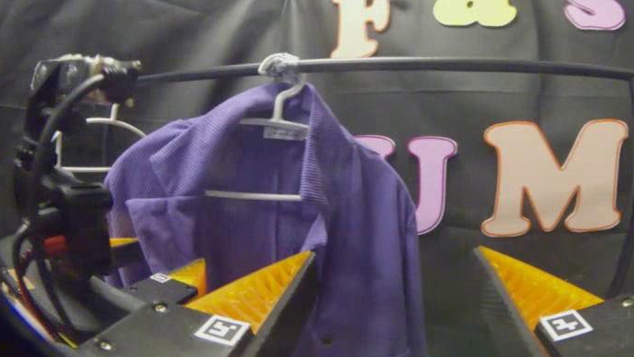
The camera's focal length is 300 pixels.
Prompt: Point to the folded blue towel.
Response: Not in this picture

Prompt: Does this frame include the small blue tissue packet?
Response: No

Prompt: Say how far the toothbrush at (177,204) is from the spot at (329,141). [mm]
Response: Not visible

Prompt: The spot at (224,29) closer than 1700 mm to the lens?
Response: Yes

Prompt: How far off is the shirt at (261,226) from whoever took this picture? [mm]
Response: 334

